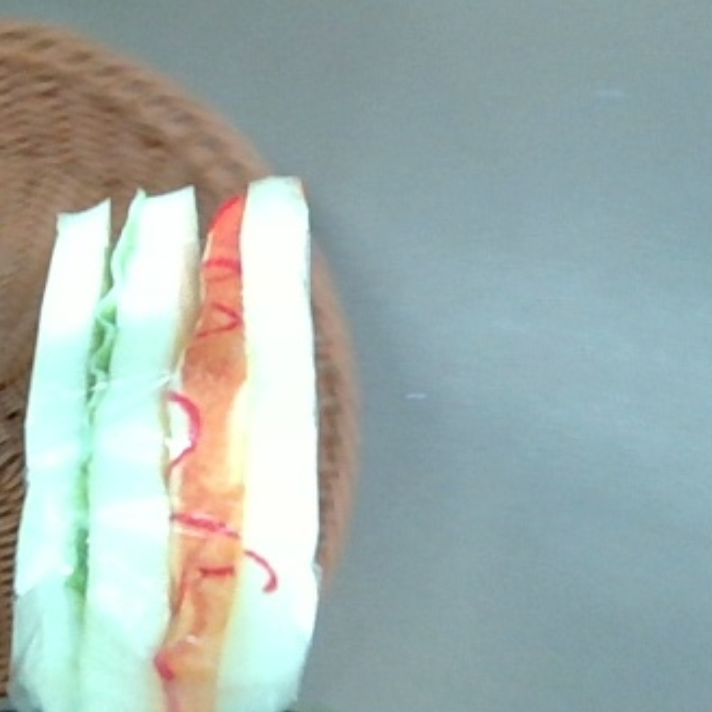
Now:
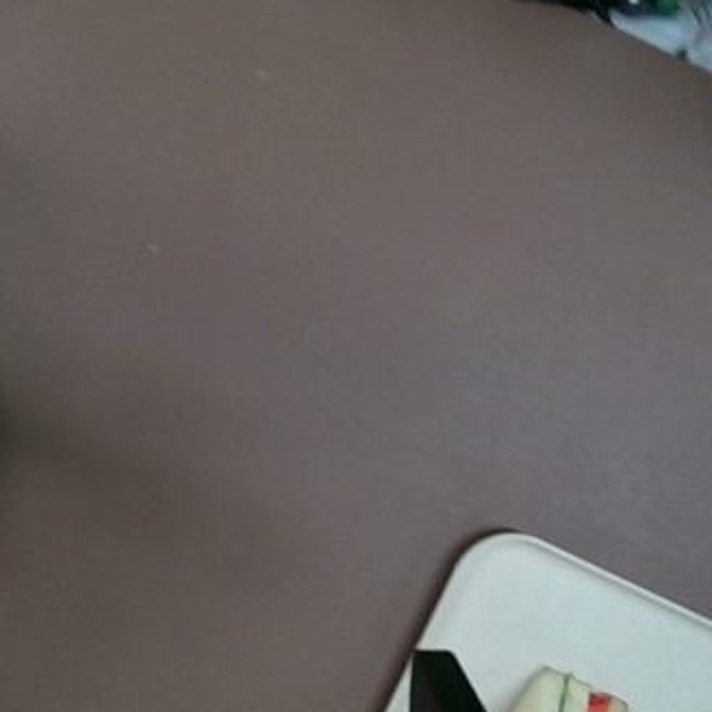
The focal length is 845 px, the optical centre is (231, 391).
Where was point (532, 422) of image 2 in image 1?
out of view
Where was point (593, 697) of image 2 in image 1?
out of view
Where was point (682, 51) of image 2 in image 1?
out of view
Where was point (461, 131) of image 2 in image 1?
out of view
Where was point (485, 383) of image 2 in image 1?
out of view
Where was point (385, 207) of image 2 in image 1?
out of view
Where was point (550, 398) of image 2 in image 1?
out of view
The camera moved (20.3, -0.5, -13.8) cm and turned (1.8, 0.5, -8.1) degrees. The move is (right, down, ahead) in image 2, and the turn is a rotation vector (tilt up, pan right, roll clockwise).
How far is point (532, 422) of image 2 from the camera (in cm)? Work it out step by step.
In image 1: out of view, so can't triangulate
Depth ≈ 45.9 cm
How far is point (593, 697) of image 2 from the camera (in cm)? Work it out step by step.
In image 1: out of view, so can't triangulate
Depth ≈ 45.0 cm
